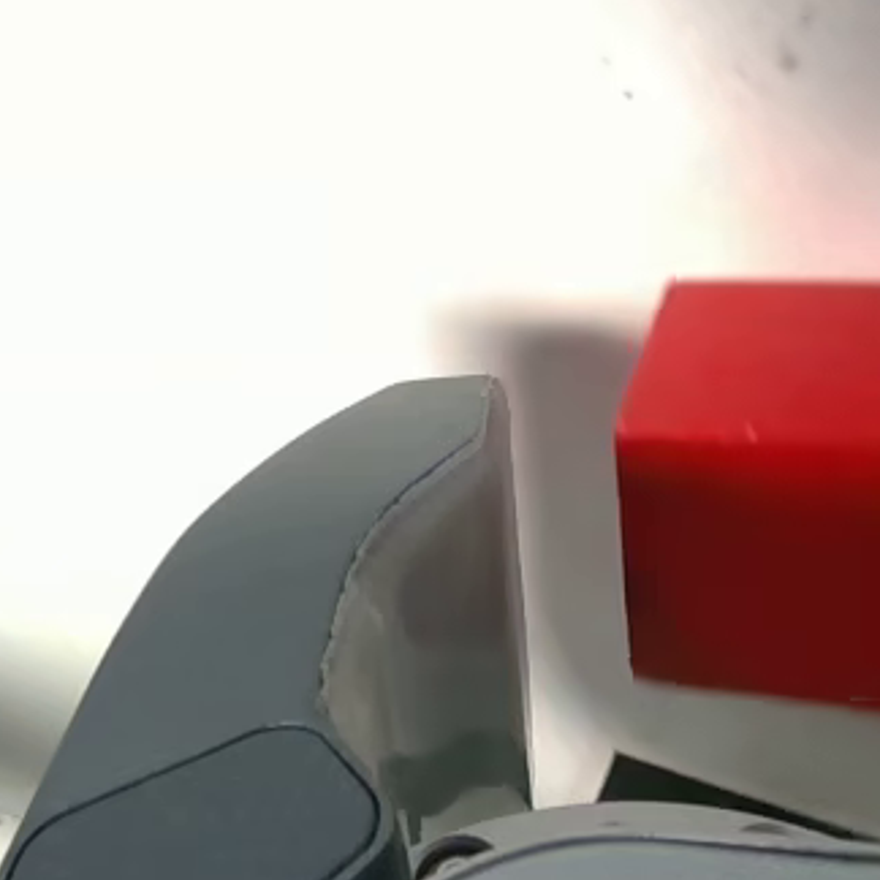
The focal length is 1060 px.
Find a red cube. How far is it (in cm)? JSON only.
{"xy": [808, 427], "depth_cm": 11.0}
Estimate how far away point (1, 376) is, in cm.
19.5
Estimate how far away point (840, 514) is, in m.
0.110
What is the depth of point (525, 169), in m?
0.144
